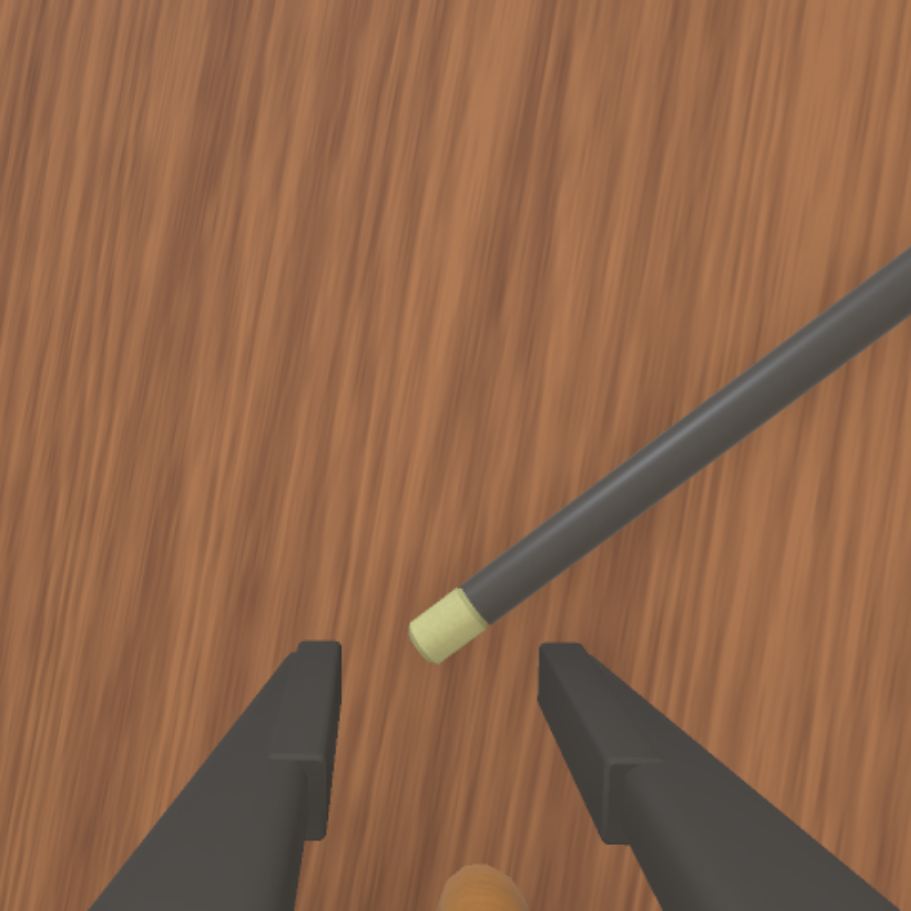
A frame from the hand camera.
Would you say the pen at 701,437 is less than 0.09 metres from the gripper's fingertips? yes
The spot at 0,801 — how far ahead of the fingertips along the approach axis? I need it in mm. About 18 millimetres.
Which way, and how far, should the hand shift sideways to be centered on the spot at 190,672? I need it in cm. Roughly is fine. Close to 5 centimetres to the left.
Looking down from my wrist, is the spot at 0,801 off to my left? yes
